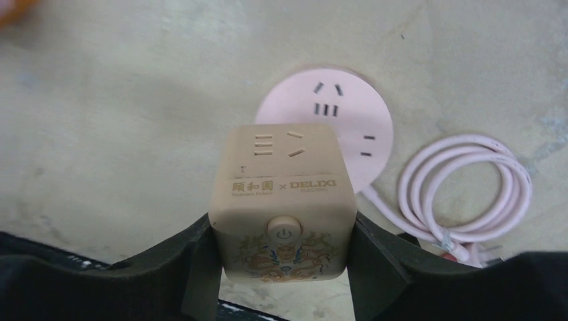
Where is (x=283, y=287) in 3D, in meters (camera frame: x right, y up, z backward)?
(-0.006, -0.131, -0.308)

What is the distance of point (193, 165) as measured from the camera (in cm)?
25.9

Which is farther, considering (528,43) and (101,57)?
(101,57)

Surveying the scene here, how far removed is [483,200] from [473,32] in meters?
0.138

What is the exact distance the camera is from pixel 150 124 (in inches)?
9.73

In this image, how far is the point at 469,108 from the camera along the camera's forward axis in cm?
21.9

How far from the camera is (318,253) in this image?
123 mm

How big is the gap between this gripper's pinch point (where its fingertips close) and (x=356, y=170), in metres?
0.088

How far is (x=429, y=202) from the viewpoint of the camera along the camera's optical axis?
23.9cm

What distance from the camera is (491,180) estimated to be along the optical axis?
0.788ft

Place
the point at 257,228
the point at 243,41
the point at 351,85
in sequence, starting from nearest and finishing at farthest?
the point at 257,228 → the point at 351,85 → the point at 243,41

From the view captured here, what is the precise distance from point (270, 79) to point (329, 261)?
149mm

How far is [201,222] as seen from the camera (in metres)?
0.118

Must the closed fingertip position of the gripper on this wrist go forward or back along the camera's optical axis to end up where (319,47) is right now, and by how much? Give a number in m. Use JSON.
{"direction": "forward", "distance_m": 0.063}

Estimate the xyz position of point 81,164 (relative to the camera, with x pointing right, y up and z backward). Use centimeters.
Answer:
(-19.5, 0.0, -26.9)

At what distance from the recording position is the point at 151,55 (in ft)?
0.737

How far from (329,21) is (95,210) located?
28.1 centimetres

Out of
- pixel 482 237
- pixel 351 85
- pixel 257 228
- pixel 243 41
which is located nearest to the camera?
pixel 257 228

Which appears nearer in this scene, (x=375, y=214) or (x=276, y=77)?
(x=276, y=77)

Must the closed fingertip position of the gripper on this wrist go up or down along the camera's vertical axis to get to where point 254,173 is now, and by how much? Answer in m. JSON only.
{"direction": "up", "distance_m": 0.022}

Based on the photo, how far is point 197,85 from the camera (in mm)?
231

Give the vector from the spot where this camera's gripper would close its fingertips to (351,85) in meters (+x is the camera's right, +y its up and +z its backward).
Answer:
(0.043, 0.079, -0.044)

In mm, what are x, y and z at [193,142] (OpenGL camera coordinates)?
(-82, 19, -250)

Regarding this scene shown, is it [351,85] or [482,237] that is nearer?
[351,85]

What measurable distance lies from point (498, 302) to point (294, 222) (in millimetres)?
74

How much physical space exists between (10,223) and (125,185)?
152 millimetres

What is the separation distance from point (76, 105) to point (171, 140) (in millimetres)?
86
